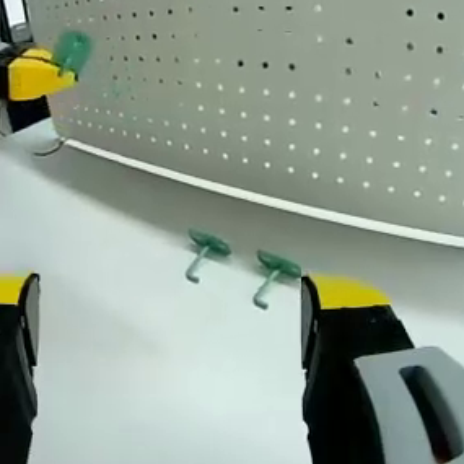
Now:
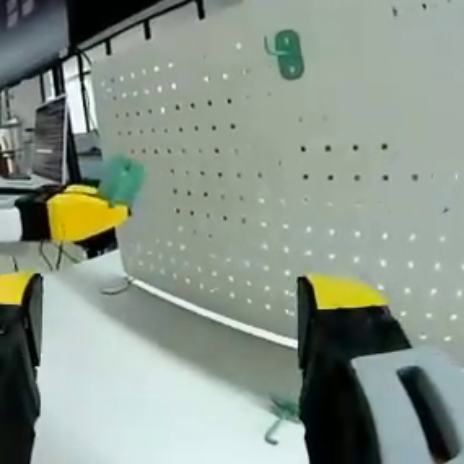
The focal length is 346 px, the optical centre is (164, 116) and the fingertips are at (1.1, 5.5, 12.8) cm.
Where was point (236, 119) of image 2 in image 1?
out of view
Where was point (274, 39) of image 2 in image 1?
out of view
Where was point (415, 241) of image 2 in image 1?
[348, 107]
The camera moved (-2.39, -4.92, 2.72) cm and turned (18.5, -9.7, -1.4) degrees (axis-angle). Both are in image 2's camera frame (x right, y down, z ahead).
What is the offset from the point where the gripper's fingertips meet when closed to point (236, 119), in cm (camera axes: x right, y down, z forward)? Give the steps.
Same point in image 1: out of view, so can't triangulate
Estimated depth ≈ 34.5 cm
Right of the camera = (x - centre x) × depth / focal length = (236 - 164) × 34.5 / 346 = 7.2 cm
Down from the camera = (y - centre y) × depth / focal length = (119 - 116) × 34.5 / 346 = 0.3 cm
Offset = (right, down, depth) - fingertips = (7.2, 0.3, 34.5) - (1.1, 5.5, 12.8) = (6.1, -5.2, 21.7) cm
Is that point where the fingertips would close? no
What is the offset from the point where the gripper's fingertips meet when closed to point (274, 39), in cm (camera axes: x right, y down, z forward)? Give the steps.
Same point in image 1: out of view, so can't triangulate
Estimated depth ≈ 30.1 cm
Right of the camera ≈ 10.1 cm
Down from the camera ≈ -7.1 cm
Offset = (right, down, depth) - fingertips = (10.1, -7.1, 30.1) - (1.1, 5.5, 12.8) = (9.0, -12.6, 17.3) cm
Is that point where the fingertips would close? no
